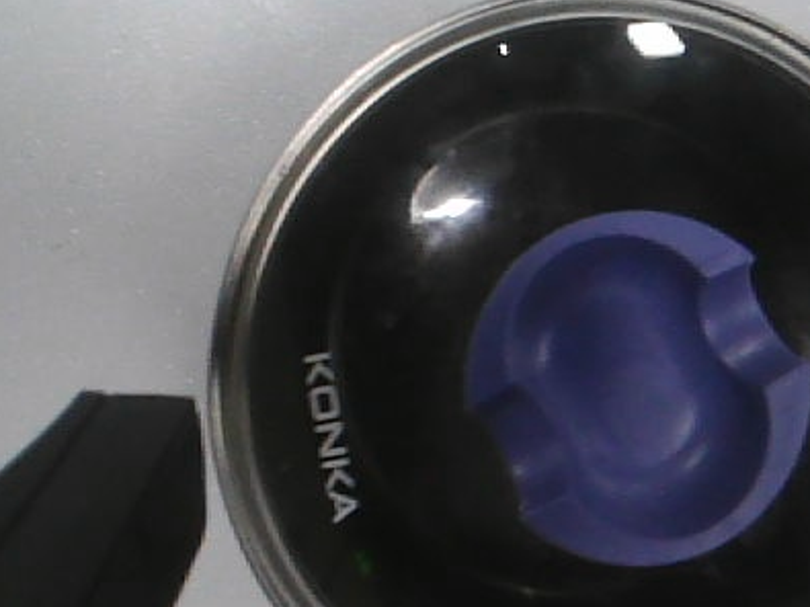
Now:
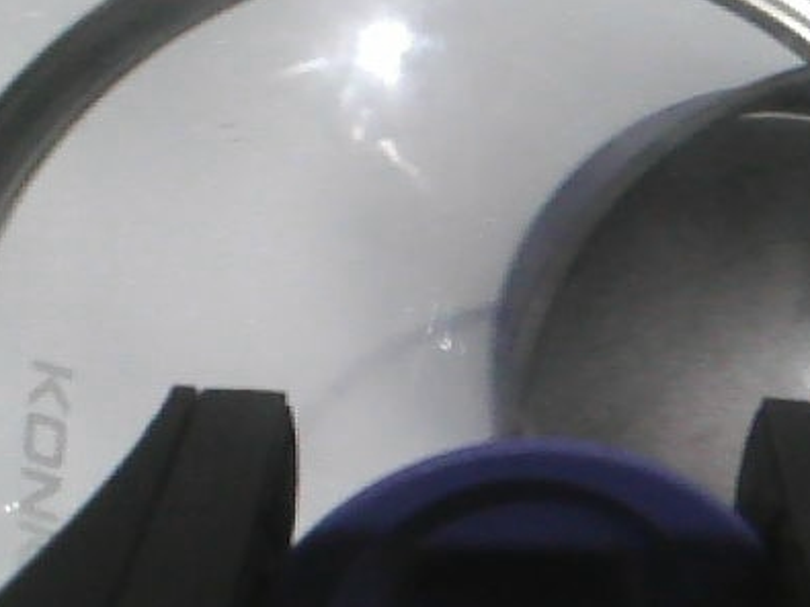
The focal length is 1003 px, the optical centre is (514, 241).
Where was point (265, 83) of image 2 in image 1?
[68, 190]
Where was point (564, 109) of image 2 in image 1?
hidden
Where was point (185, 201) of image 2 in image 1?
[24, 310]
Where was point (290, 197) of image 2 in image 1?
[113, 282]
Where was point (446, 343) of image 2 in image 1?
hidden
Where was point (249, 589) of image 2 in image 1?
on the gripper
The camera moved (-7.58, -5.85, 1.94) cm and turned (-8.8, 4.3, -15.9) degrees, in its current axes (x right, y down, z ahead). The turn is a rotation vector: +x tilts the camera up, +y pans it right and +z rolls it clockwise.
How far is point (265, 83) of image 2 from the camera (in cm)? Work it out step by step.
Same point in image 1: (68, 190)
Lens distortion: small
Without the rotation = (68, 190) rotated by (8.8, -4.3, 15.9) degrees = (16, -111)
Parallax in x = 16 - 265 = -249 px
Pixels from centre = 16 - 514 = -498 px
Depth = (focal length * move right - pixels from centre * move ahead) / parallax = (1003 * (-7.58) - (-498) * 1.94) / (-249) = (-7602.74 - (-966.12)) / (-249) = -6636.62 / (-249) = 26.7 cm
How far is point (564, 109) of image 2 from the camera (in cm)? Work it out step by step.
Same point in image 1: hidden, so can't triangulate
Depth ≈ 28.0 cm
